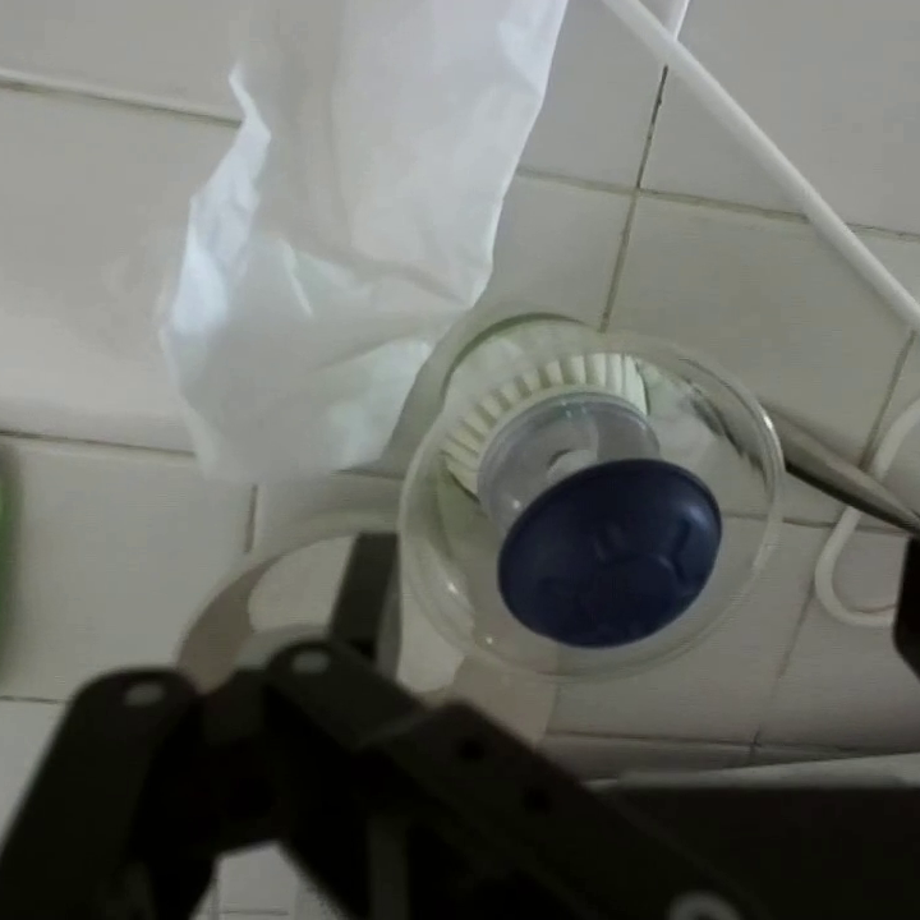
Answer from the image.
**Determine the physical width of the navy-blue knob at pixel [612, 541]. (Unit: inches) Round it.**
Roughly 2 inches

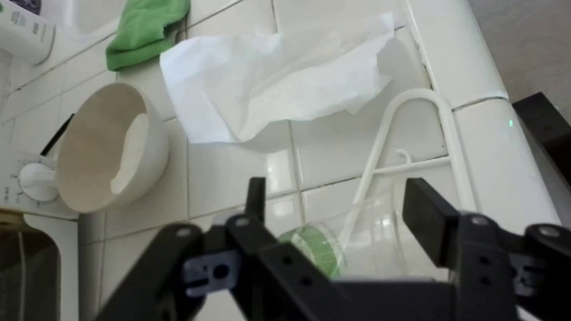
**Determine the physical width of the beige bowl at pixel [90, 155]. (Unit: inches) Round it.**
Roughly 5 inches

